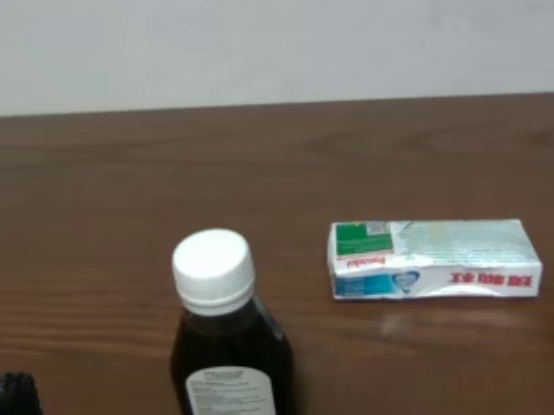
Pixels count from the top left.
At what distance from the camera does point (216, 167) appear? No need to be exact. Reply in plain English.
The picture puts point (216, 167) at a depth of 51 cm.

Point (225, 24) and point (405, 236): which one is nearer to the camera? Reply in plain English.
Comparing point (225, 24) and point (405, 236), the smaller distance from the camera belongs to point (405, 236).

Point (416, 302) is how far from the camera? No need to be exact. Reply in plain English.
Point (416, 302) has a depth from the camera of 35 cm.

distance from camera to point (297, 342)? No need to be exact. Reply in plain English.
From where the picture was taken, point (297, 342) is about 33 cm away.

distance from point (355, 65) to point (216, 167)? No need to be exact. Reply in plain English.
The straight-line distance between point (355, 65) and point (216, 167) is 18 cm.

